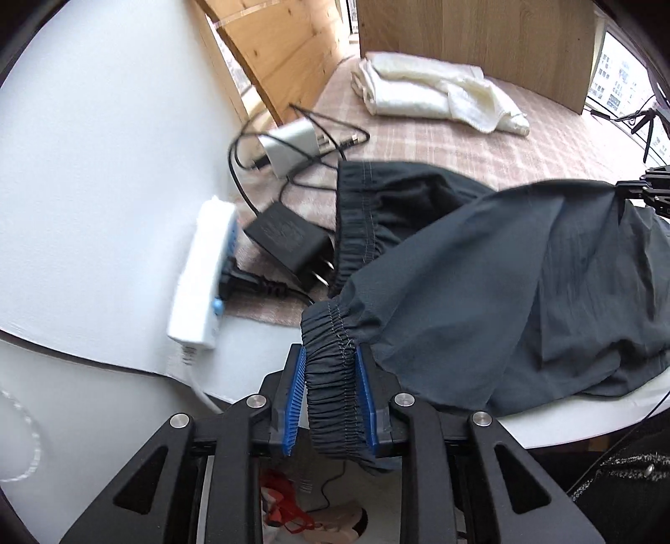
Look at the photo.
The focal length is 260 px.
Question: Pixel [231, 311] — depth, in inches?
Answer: 8.8 in

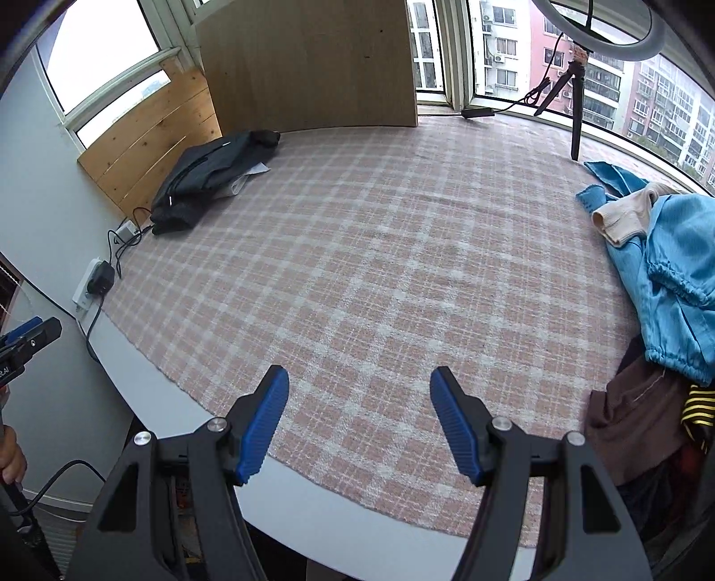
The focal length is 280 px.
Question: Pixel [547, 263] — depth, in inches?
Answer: 10.1 in

